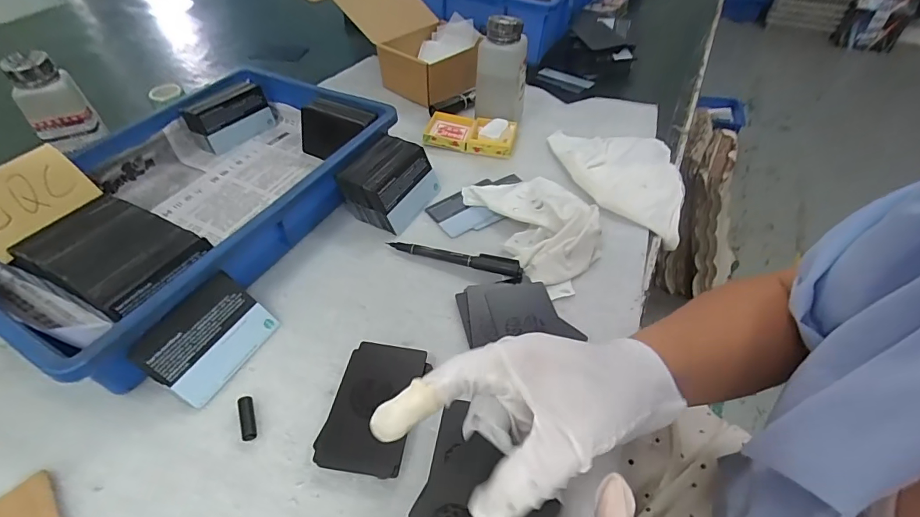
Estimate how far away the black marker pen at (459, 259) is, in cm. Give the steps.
Edge pixels: (388, 242), (523, 274)
Actual size across the view ~ 13.0 cm
Apparent size = sqrt((523 - 388)**2 + (274 - 242)**2) = 139 px
Focal length ~ 450 px
Distance from the camera = focal length * actual size / apparent size = 450 * 13.0 / 139 = 42.1 cm
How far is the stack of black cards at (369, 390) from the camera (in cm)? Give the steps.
Edge pixels: (386, 344), (352, 472)
Actual size across the view ~ 9.5 cm
Apparent size = sqrt((386 - 352)**2 + (472 - 344)**2) = 132 px
Distance from the camera = focal length * actual size / apparent size = 450 * 9.5 / 132 = 32.4 cm
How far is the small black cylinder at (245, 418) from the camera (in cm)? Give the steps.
Edge pixels: (244, 396), (250, 440)
Actual size across the view ~ 3.2 cm
Apparent size = sqrt((250 - 244)**2 + (440 - 396)**2) = 44 px
Distance from the camera = focal length * actual size / apparent size = 450 * 3.2 / 44 = 32.7 cm
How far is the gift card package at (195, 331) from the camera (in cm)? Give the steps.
Edge pixels: (242, 287), (155, 381)
Actual size across the view ~ 9.8 cm
Apparent size = sqrt((242 - 155)**2 + (381 - 287)**2) = 128 px
Distance from the camera = focal length * actual size / apparent size = 450 * 9.8 / 128 = 34.5 cm
